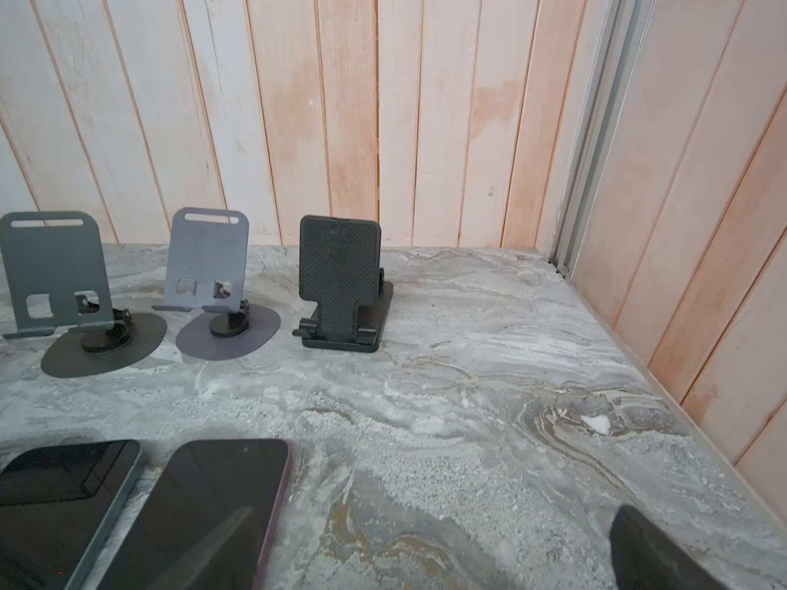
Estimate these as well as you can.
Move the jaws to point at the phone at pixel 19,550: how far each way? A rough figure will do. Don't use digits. Left by twenty-one centimetres; down by nine centimetres.
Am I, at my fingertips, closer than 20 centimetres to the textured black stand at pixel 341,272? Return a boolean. False
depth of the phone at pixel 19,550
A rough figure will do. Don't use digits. Eighteen centimetres.
